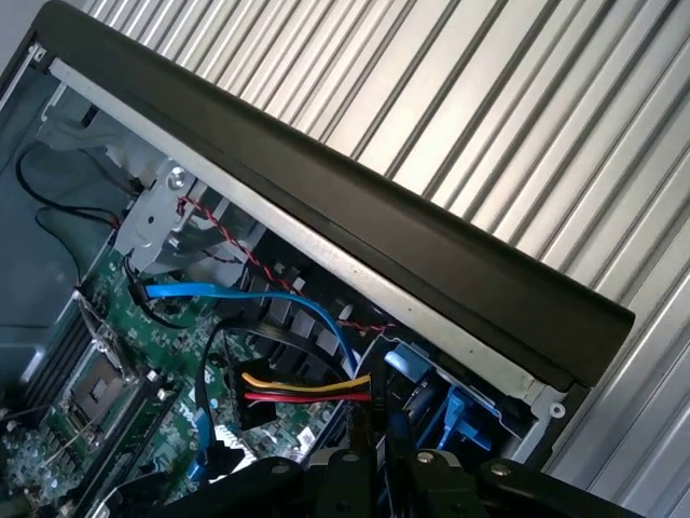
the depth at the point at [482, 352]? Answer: Approx. 15.5 cm.
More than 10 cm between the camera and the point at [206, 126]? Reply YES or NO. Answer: YES.
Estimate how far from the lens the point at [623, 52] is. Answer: Approx. 31.8 cm.
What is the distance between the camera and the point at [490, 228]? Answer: Approx. 33.0 cm.
